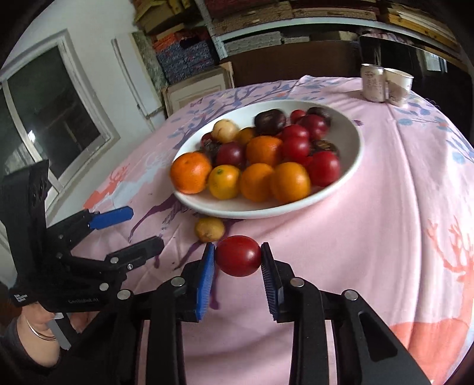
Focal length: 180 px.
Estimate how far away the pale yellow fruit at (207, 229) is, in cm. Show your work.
Real span ≈ 2.9 cm
Edges: (194, 231), (224, 227)
Apparent span = √((224 − 194)² + (231 − 227)²) = 30 px
Depth = focal length × real span / apparent span = 180 × 2.9 / 30 = 17.4 cm
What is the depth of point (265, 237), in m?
0.164
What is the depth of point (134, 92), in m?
1.095
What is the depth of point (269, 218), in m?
0.177
